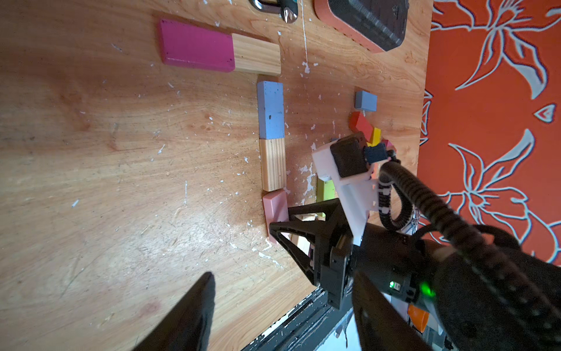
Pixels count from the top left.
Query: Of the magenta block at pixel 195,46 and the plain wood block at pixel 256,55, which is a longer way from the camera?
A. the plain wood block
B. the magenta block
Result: A
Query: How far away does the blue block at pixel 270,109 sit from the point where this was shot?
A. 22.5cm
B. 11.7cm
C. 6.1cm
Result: A
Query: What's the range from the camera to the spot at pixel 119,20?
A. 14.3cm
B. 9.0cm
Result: A
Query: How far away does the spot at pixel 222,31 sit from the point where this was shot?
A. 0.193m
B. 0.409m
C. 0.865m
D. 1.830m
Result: A
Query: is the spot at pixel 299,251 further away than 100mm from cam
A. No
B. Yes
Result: B
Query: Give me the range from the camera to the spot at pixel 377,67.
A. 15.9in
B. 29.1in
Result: A
